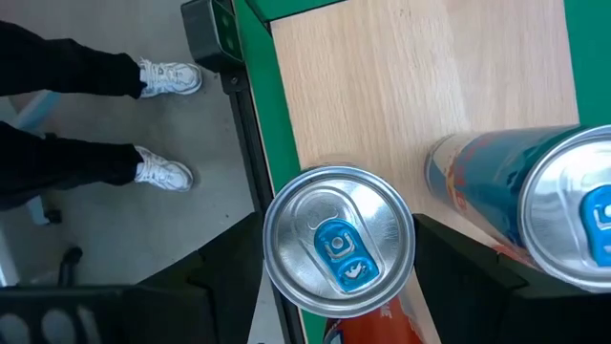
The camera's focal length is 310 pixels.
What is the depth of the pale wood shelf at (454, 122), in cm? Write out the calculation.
True size: about 19.7 cm
Edges: (292, 122), (577, 122)
Size in the image = 577 - 292 = 285 px
Distance = focal length * true size / size in the image = 310 * 19.7 / 285 = 21.4 cm
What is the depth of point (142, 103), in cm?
116.2
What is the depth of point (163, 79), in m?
1.07
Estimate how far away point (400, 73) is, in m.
0.22
